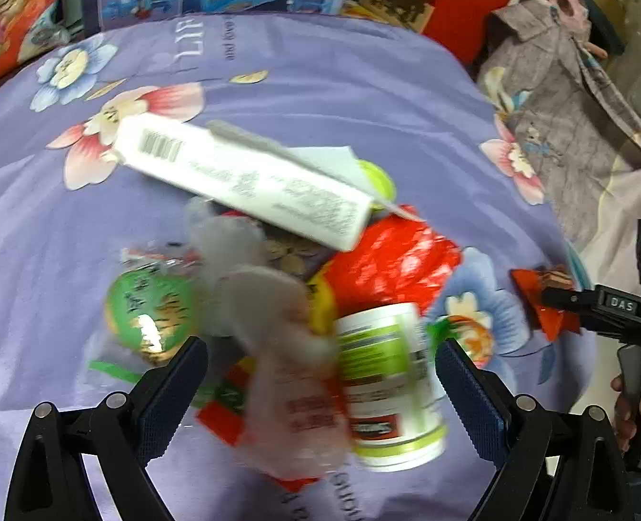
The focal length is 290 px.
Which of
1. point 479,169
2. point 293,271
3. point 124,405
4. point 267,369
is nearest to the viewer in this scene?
point 124,405

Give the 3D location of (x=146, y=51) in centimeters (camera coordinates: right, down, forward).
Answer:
(-22.5, -27.1, 25.6)

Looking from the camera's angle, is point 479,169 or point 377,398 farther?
point 479,169

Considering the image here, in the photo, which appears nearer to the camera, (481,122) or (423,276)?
(423,276)

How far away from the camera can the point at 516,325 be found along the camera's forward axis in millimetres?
236

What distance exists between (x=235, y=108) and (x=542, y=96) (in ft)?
2.455

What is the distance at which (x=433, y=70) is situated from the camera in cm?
39.9

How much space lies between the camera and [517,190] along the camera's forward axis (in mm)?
340

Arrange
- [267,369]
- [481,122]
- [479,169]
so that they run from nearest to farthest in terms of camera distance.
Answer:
[267,369] < [479,169] < [481,122]

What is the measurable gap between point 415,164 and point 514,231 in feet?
0.480

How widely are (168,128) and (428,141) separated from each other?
0.971ft

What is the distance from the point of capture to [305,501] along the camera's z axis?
131 millimetres

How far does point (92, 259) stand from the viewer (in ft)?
0.529

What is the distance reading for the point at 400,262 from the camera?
0.201 m

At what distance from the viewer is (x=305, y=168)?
0.147 m

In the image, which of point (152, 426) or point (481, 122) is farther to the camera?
point (481, 122)

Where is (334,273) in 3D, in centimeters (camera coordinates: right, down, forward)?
(0.9, 0.8, 18.9)

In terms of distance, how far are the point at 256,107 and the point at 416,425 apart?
0.299 m

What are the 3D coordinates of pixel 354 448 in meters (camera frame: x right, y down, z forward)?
(0.019, 0.103, 0.135)

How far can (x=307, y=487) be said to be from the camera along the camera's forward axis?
0.136m

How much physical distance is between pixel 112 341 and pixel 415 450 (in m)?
0.184

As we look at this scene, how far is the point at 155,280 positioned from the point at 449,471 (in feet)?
0.765

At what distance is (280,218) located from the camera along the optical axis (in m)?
0.152
